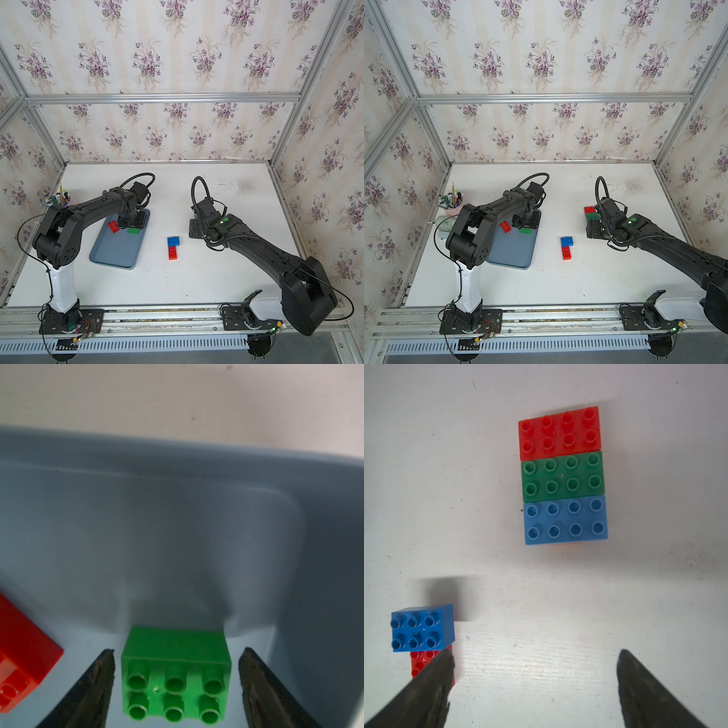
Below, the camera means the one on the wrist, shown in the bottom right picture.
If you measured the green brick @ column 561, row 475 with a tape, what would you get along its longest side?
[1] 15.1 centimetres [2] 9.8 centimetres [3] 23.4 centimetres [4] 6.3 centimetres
4
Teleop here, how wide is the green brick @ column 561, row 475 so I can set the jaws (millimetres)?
31 millimetres
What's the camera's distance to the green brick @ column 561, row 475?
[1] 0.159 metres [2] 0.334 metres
1
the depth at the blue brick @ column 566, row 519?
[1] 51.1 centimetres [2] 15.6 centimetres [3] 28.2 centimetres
2
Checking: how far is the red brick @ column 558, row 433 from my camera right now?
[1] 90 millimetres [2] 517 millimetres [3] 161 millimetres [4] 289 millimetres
3
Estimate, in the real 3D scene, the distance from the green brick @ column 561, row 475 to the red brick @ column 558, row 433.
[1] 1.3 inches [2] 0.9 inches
1
